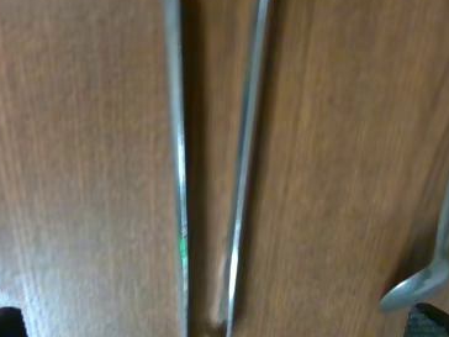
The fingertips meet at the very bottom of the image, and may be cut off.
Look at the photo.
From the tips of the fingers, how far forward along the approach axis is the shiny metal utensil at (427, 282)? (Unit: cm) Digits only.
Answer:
8.0
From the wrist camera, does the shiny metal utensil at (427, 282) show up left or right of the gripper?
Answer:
right
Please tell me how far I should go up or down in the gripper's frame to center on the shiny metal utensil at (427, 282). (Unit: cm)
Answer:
down: 5.3
